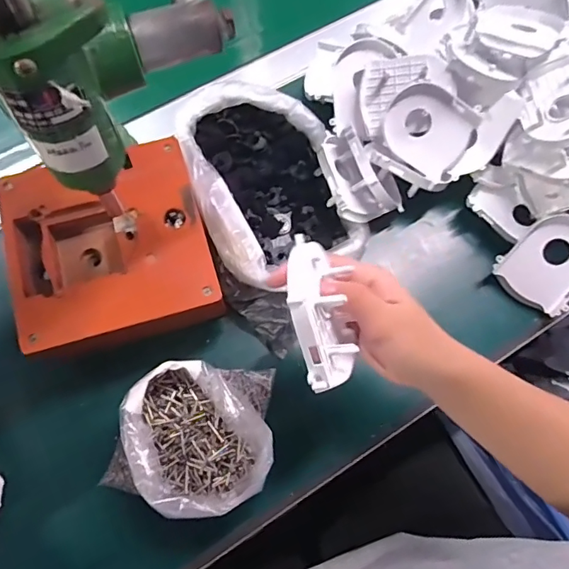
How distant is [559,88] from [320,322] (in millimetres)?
317

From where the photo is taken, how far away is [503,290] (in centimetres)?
44.8

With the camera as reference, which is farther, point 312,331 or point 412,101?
point 412,101

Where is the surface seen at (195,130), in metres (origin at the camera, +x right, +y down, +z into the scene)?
(-0.080, -0.137, 0.438)

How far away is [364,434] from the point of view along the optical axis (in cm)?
40.8

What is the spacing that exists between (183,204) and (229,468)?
20.8cm

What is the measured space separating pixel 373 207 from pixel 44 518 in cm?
37.9

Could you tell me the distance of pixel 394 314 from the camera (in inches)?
11.83

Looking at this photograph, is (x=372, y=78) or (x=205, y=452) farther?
(x=372, y=78)

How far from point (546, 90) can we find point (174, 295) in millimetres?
358

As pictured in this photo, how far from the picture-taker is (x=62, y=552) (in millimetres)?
366

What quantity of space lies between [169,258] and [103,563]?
0.812ft

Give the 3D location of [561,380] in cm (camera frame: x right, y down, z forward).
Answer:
(43.1, 15.0, 75.6)

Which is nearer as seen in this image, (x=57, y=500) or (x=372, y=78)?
(x=57, y=500)

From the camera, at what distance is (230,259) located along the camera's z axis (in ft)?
1.302

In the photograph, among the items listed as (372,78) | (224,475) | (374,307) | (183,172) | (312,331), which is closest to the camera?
(312,331)

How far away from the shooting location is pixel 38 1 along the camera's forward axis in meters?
0.200

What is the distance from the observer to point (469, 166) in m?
0.449

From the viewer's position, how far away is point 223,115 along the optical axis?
0.455 meters

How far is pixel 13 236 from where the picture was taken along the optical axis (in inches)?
14.75

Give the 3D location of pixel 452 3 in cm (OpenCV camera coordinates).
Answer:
(16.7, -27.8, 49.7)

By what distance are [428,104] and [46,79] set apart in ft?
1.074

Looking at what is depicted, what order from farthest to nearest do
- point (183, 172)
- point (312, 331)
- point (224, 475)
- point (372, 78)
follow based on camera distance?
1. point (372, 78)
2. point (183, 172)
3. point (224, 475)
4. point (312, 331)
